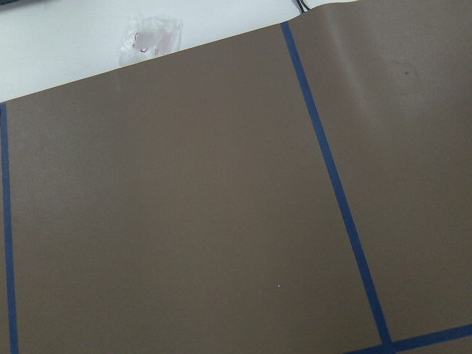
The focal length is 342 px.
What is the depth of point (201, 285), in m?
0.38
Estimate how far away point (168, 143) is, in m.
0.43
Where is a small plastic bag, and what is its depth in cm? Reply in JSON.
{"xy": [151, 36], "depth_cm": 59.0}
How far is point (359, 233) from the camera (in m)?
0.37
